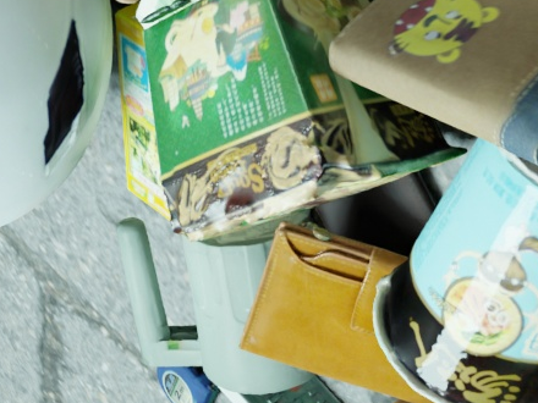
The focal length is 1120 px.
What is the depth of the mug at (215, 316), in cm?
69.1
